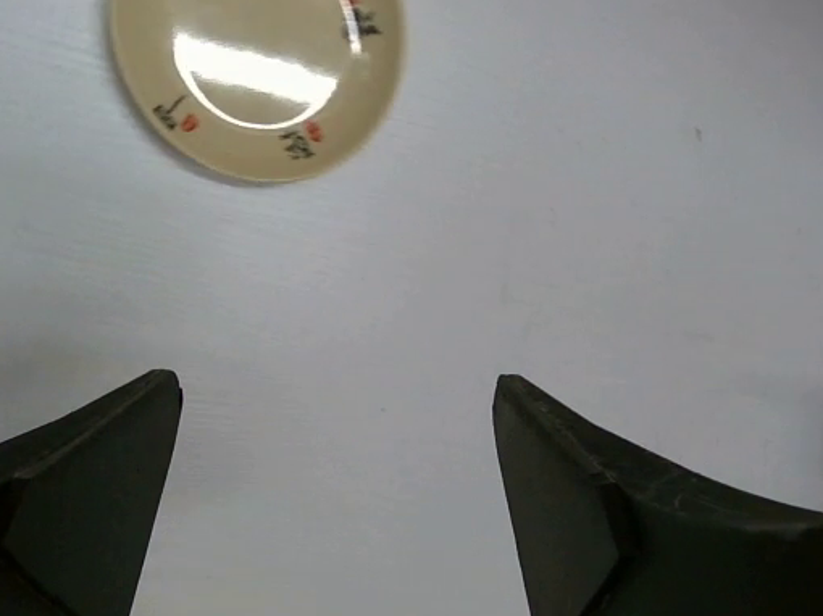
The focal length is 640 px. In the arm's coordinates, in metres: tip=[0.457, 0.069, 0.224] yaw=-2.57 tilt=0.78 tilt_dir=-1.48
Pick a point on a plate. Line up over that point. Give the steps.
Plate: pixel (259, 31)
Going straight down, the gripper lands at: (184, 268)
Error right in the image ~ 0.043 m
Error up in the image ~ 0.122 m
Image right, in the arm's axes = (cos(yaw), sin(yaw)) = (cos(-2.57), sin(-2.57)) = (-0.841, -0.541)
Image up, in the arm's axes = (-sin(yaw), cos(yaw)) = (0.541, -0.841)
Move = error right * image right + error up * image up = 0.043 * (-0.841, -0.541) + 0.122 * (0.541, -0.841) = (0.030, -0.126) m
Goal = tip + move = (0.457, 0.069) + (0.030, -0.126) = (0.487, -0.057) m
Length of the move = sqrt(0.030**2 + (-0.126)**2) = 0.130 m
Already lined up (within 0.02 m)? 0.130 >= 0.02, so no
